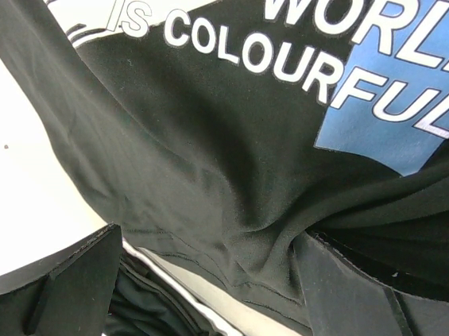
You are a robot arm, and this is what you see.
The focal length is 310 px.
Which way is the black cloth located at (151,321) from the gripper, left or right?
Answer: Left!
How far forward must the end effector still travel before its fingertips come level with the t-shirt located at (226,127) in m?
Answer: 0.020 m along the approach axis.
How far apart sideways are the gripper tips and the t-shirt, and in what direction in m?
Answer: Looks like 0.008 m right.
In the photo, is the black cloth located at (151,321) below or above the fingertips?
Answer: In the photo, the black cloth located at (151,321) is below the fingertips.
